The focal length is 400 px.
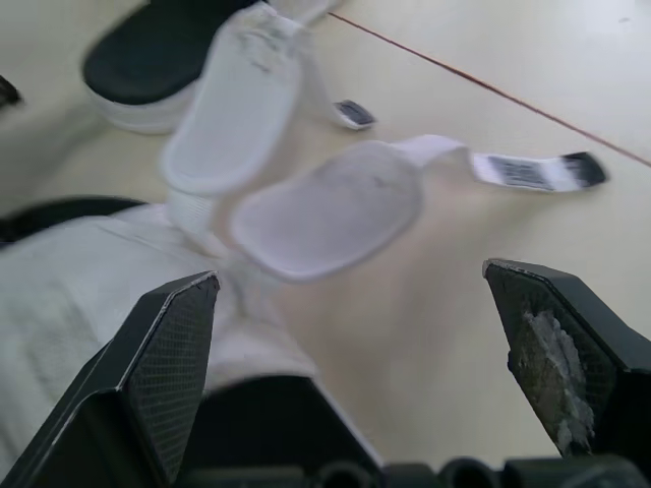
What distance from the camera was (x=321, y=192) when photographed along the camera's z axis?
16.3 centimetres

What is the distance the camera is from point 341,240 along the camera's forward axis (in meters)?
0.15

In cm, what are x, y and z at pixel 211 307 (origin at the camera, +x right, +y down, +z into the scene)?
(-2.9, 1.5, 10.0)

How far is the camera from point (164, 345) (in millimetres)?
71

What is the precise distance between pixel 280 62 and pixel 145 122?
0.384 ft

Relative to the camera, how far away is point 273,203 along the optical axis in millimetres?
162

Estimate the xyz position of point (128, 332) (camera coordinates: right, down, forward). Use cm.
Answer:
(-3.4, 1.5, 6.8)

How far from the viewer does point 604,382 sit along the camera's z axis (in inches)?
2.37

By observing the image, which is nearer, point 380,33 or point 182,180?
point 182,180

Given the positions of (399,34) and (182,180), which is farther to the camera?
(399,34)

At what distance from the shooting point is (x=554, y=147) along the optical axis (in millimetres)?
211

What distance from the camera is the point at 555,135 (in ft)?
0.70

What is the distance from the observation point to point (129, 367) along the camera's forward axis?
0.06m

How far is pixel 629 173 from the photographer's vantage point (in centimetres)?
20.0

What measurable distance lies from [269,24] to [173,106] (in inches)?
3.87

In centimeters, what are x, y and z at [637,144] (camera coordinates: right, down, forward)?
(16.9, -5.6, 20.9)

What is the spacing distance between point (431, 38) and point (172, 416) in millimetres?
279

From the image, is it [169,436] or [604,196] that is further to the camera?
[604,196]

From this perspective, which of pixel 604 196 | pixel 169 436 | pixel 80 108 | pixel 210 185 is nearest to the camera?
pixel 169 436

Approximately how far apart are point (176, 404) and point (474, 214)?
6.30 inches

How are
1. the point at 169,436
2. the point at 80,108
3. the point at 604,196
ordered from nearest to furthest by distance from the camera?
the point at 169,436, the point at 604,196, the point at 80,108

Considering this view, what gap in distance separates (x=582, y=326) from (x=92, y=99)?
263 mm

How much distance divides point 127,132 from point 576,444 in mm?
255
